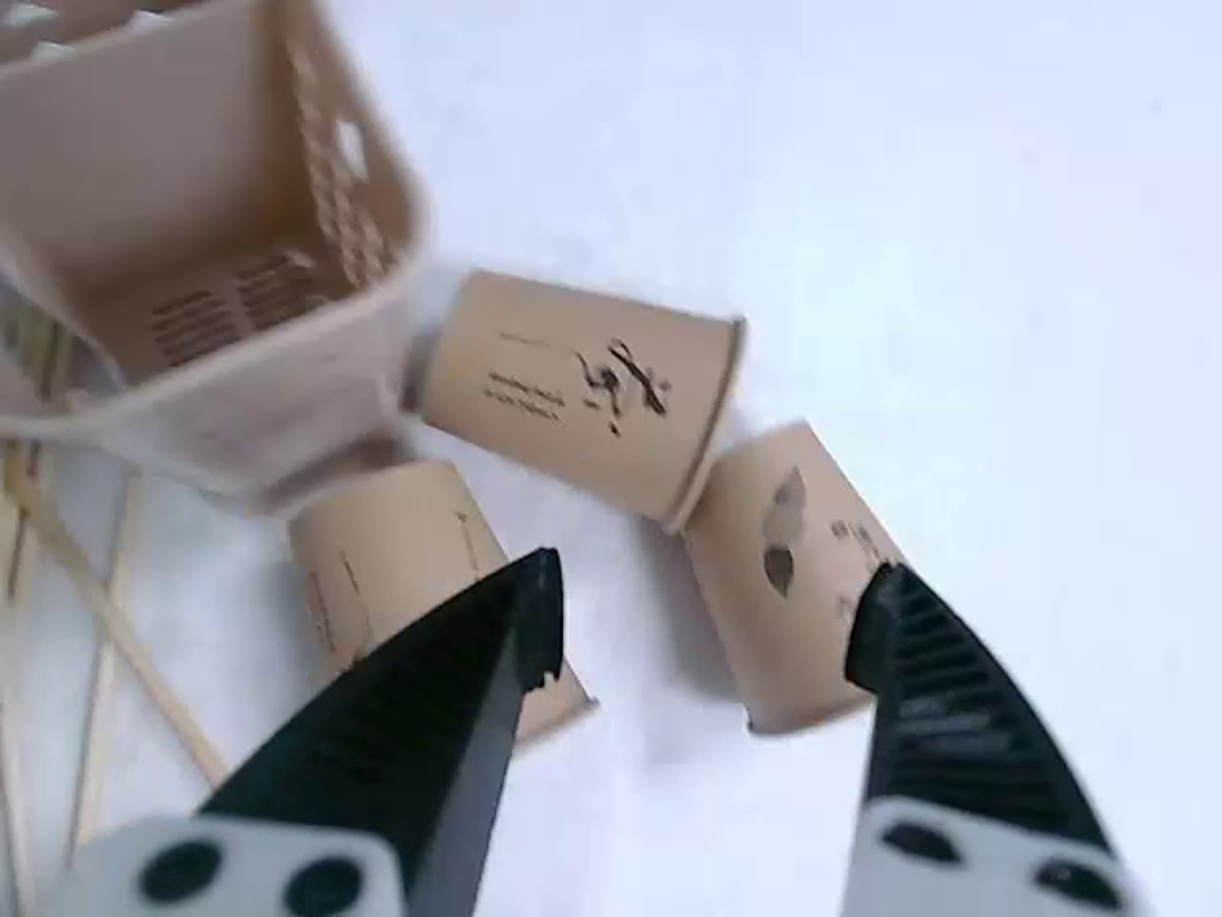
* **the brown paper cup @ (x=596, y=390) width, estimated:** 55 mm
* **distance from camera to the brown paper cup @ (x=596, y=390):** 247 mm
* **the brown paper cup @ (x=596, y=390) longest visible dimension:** 85 mm
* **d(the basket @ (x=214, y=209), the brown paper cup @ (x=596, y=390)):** 127 mm
